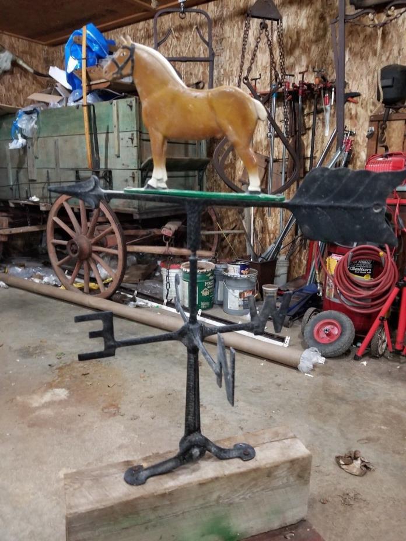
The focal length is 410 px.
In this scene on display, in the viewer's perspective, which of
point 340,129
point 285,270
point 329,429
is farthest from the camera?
point 285,270

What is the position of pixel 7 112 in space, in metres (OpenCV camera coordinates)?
(-2.21, -1.78, 4.64)

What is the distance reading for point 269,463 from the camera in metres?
1.26

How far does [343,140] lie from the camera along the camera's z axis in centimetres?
355

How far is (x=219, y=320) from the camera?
11.0 feet

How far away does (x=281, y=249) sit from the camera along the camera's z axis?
4.25 meters

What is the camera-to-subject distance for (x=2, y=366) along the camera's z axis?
2.64 meters

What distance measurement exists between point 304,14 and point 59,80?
8.38ft

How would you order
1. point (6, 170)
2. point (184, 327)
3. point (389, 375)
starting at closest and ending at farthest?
point (184, 327) < point (389, 375) < point (6, 170)

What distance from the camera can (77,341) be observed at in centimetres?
302

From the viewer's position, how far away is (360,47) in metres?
3.57

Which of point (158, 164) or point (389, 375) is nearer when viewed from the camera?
point (158, 164)

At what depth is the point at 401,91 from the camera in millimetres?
3166

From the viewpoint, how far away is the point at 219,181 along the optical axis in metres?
4.59

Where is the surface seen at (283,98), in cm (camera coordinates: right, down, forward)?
(77, -163, 389)

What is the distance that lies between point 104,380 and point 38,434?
0.54 m

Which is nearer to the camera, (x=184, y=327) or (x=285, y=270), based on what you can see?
(x=184, y=327)

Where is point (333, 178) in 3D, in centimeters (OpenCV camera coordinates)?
(32, -23, 101)

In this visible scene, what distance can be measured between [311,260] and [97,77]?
8.16ft

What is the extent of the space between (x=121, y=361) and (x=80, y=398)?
0.47 m

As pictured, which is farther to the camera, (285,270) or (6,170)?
(6,170)

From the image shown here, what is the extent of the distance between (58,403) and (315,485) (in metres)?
1.38

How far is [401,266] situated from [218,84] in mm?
2743
